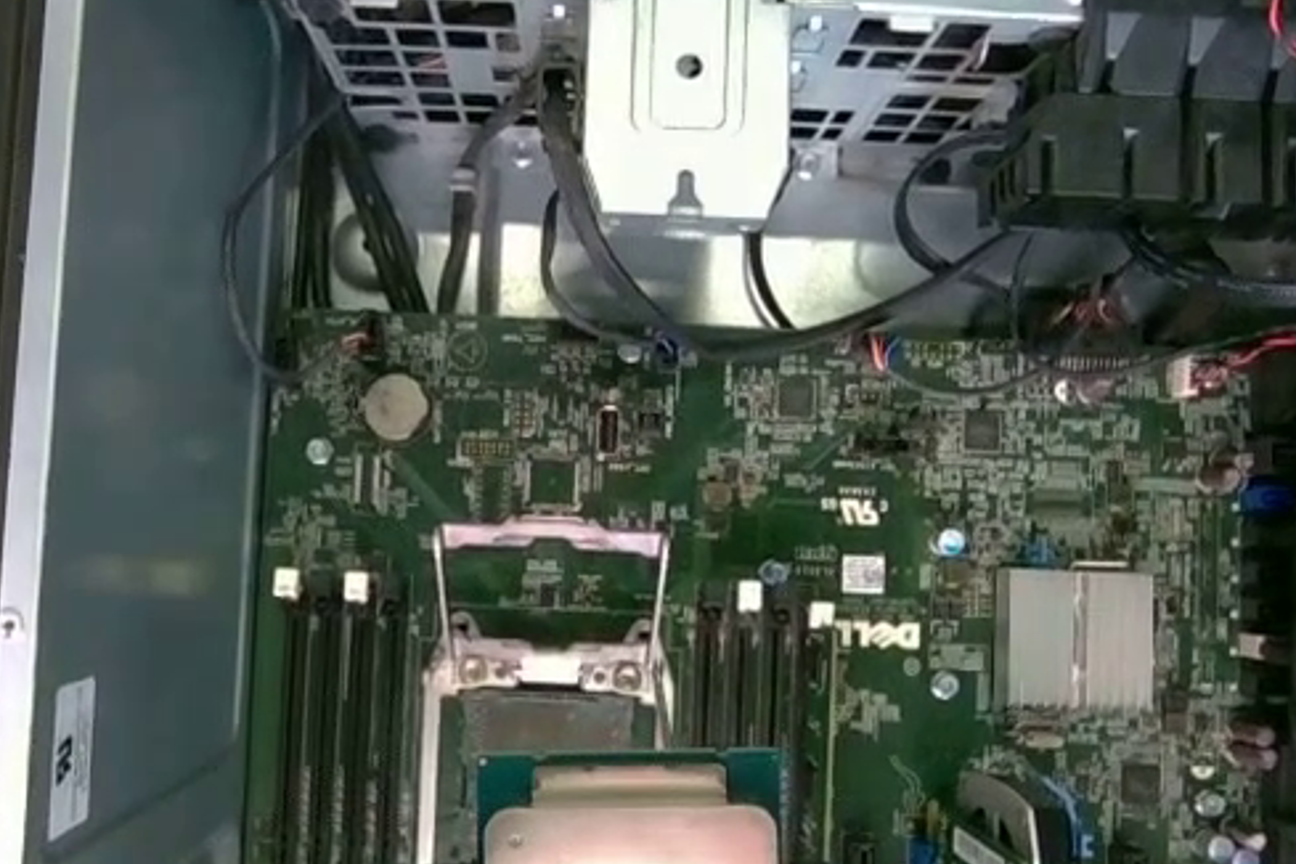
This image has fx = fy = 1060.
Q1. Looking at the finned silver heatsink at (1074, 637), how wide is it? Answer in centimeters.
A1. Around 4.6 cm.

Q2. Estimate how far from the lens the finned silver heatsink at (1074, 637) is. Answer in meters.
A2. Around 0.312 m.

